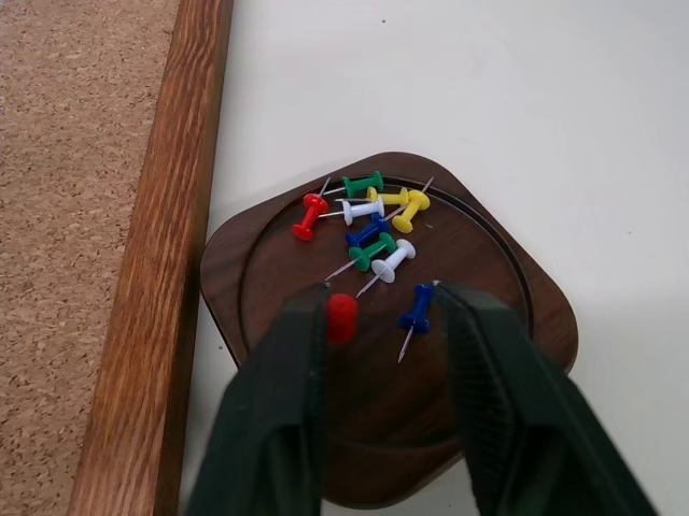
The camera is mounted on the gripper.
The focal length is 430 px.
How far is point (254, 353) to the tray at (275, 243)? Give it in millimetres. 60 millimeters
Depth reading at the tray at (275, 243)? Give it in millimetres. 130 millimeters
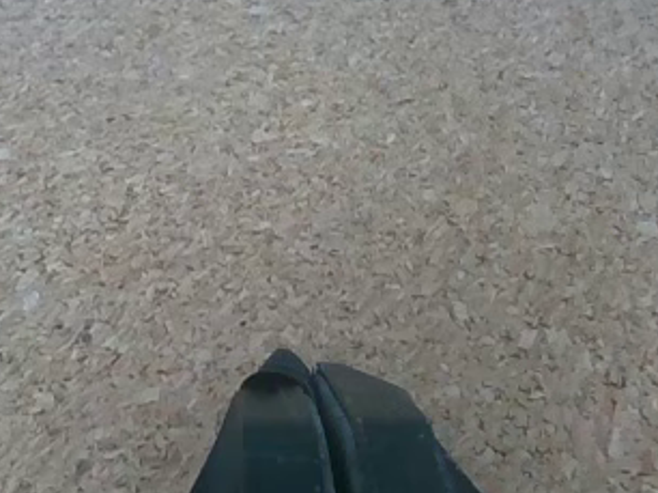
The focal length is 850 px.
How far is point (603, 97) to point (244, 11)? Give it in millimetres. 71 millimeters
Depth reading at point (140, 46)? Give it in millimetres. 163 millimeters
